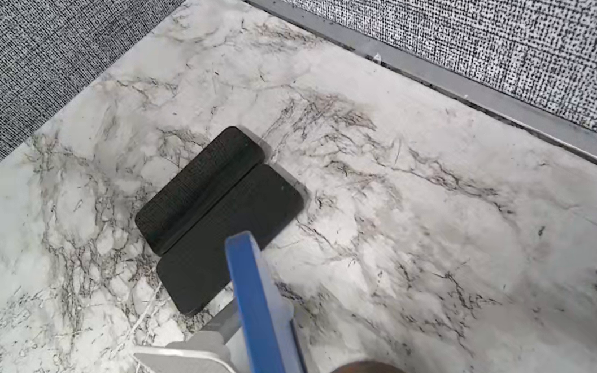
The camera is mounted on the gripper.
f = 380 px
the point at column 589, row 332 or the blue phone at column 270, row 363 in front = The blue phone at column 270, row 363
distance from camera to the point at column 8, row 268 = 43.1 centimetres
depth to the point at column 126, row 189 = 44.0 centimetres
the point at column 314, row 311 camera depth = 29.5 centimetres
